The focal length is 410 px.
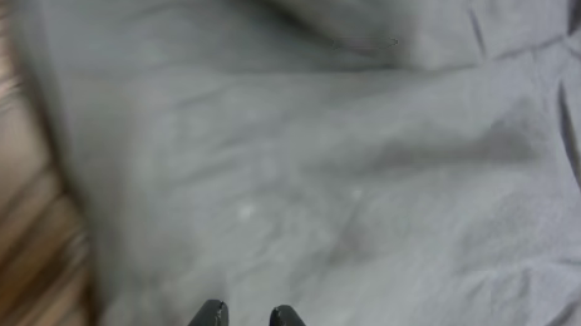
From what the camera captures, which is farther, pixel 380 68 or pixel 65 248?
pixel 380 68

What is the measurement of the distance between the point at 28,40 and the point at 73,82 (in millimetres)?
18

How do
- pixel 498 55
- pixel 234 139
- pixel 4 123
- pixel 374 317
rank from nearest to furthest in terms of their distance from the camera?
pixel 4 123 → pixel 234 139 → pixel 374 317 → pixel 498 55

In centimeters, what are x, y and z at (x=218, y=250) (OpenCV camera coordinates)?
(-2.4, 3.0, 13.5)

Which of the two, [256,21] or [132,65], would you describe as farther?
[256,21]

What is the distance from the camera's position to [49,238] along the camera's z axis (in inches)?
4.49

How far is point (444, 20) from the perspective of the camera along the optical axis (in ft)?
0.685

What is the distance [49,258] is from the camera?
0.114 metres

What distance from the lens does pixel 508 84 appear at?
23.4 centimetres

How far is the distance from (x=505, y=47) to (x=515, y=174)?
0.070 m

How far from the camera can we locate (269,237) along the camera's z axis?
5.82 inches

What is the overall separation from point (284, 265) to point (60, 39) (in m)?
0.106

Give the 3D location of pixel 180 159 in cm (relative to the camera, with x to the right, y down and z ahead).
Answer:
(-3.7, -0.1, 13.2)

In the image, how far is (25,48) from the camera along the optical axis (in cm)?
11.4

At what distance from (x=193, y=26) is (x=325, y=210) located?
0.084 metres

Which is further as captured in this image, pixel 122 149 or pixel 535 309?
pixel 535 309

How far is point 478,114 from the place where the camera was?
0.217 metres

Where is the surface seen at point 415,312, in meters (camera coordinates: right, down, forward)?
(0.054, 0.065, 0.180)

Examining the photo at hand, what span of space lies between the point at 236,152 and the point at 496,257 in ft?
0.478

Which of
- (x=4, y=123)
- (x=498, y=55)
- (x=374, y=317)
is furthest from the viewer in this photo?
(x=498, y=55)

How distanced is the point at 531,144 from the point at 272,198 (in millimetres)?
165

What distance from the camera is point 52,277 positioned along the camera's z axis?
0.114 m

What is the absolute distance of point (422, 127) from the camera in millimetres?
193
